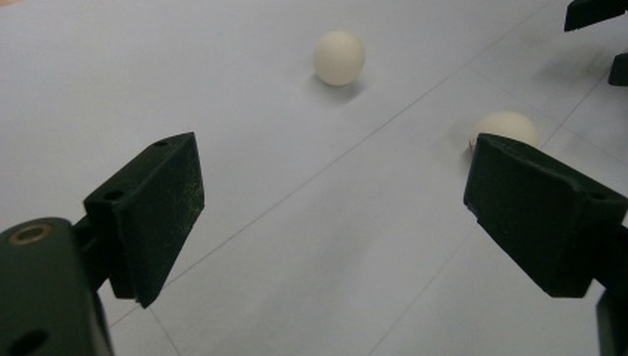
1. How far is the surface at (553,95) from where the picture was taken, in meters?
0.280m
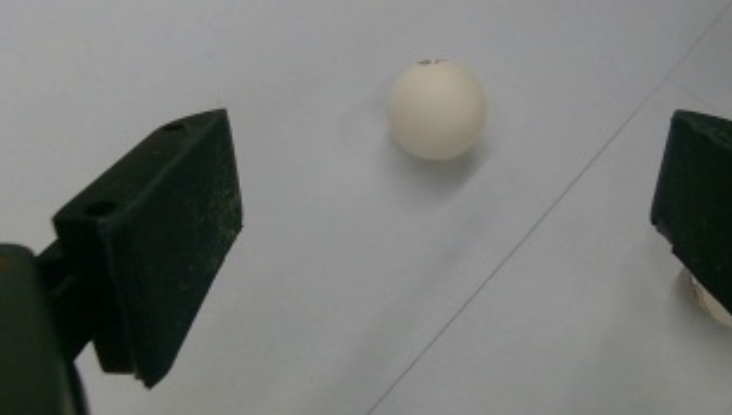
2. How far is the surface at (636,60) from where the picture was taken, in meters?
0.244m
